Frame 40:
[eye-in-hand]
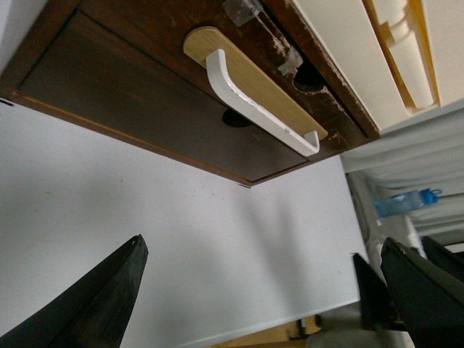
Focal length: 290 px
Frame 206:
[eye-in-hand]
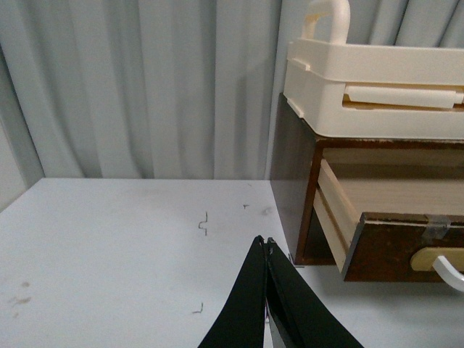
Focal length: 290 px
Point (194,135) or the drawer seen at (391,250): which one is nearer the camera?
drawer seen at (391,250)
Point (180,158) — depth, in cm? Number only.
66.5
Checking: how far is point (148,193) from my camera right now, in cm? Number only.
64.4
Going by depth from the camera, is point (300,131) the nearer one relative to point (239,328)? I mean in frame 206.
no
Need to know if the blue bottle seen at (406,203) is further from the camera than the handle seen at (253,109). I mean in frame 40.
yes
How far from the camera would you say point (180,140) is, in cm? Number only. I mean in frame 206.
64.0
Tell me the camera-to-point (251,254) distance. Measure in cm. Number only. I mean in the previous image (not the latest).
43.2
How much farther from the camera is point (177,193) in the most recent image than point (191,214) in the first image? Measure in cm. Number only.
29.1
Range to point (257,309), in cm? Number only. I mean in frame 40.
40.1
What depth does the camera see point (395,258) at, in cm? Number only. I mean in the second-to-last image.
9.2
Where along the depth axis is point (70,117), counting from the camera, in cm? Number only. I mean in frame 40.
26.2
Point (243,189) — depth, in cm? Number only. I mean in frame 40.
46.5
